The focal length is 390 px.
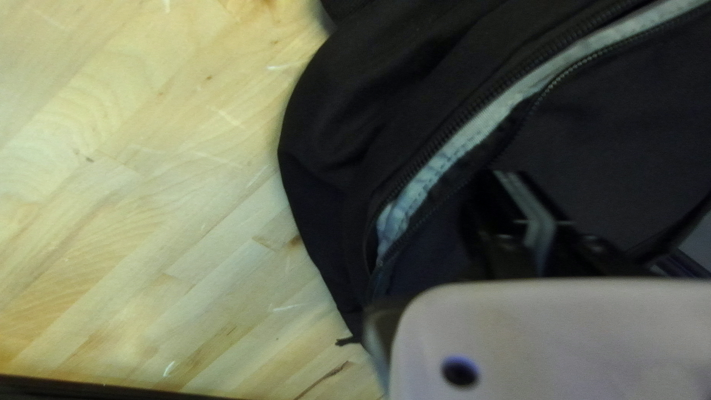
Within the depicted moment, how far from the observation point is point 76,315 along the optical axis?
0.25m

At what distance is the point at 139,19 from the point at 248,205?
12.2 cm

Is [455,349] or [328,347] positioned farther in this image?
[328,347]

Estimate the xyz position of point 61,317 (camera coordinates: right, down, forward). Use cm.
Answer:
(-18.3, 7.9, 24.7)

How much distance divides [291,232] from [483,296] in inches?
8.71

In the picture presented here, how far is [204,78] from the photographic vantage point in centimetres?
19.4

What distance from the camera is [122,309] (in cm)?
26.4

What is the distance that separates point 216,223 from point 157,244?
3.7 centimetres

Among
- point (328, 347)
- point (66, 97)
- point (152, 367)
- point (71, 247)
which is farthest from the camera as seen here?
point (328, 347)

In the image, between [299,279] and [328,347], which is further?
[328,347]

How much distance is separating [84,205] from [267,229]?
0.11 m

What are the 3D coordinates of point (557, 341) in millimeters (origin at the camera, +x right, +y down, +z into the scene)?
(36, 26, 68)

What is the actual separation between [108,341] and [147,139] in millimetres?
168

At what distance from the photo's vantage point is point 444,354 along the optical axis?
0.221 feet

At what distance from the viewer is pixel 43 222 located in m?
0.20

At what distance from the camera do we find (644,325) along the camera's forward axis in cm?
7.1

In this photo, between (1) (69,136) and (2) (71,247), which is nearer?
(1) (69,136)

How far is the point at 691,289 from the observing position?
3.08 inches

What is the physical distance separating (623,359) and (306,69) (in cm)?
17.8

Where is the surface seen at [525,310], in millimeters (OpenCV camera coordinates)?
(33, 22, 74)

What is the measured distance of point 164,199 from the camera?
226 mm

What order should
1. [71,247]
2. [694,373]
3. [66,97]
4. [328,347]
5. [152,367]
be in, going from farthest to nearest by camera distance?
[328,347] → [152,367] → [71,247] → [66,97] → [694,373]

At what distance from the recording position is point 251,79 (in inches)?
8.02
